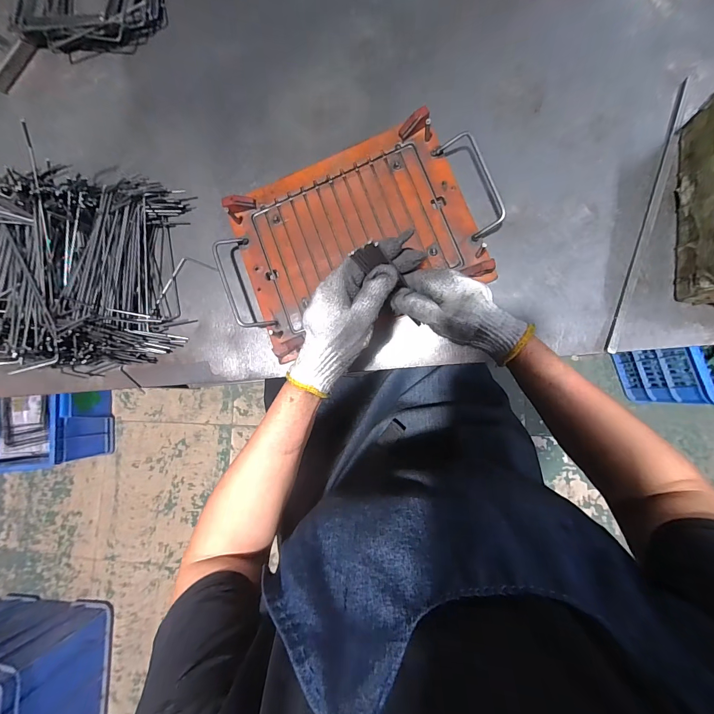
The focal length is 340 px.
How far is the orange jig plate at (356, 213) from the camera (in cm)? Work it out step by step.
Edges: (244, 270), (493, 182)
Actual size ~ 35.6 cm
Size in pixels = sqrt((493 - 244)**2 + (270 - 182)**2) = 264 px
Depth = focal length * actual size / size in pixels = 340 * 35.6 / 264 = 45.8 cm
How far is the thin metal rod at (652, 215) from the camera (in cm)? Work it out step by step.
Edges: (688, 77), (610, 353)
Actual size ~ 35.6 cm
Size in pixels = sqrt((688 - 610)**2 + (353 - 77)**2) = 287 px
Depth = focal length * actual size / size in pixels = 340 * 35.6 / 287 = 42.2 cm
